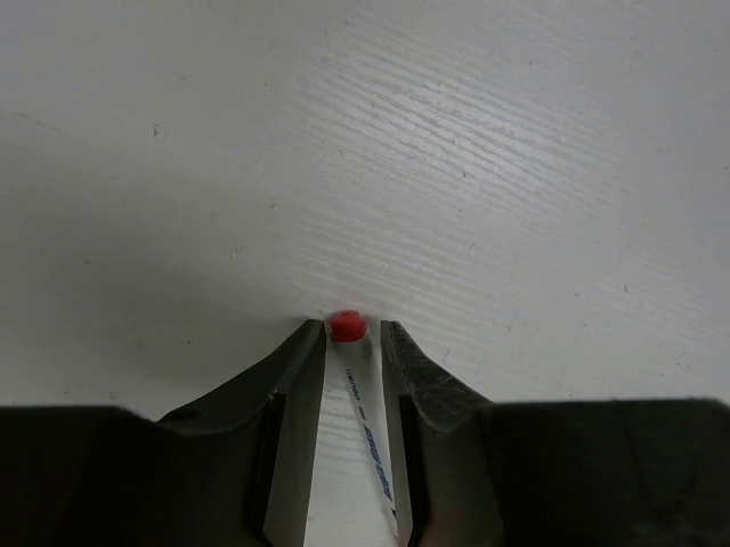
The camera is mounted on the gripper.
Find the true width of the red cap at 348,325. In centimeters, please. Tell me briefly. A gripper closing on the red cap at 348,325 needs an opening of about 1.2 cm.
